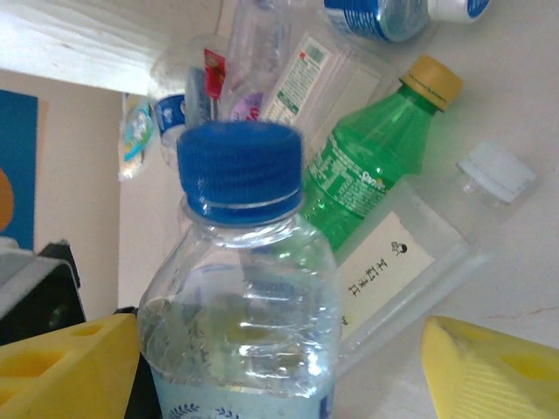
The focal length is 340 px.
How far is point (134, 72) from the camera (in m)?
0.412
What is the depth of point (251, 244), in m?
0.084
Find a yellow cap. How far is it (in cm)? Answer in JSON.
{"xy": [430, 78], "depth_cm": 18.2}
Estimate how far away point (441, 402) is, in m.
0.084
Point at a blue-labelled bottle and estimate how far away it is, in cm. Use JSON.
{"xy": [389, 21], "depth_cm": 20.2}
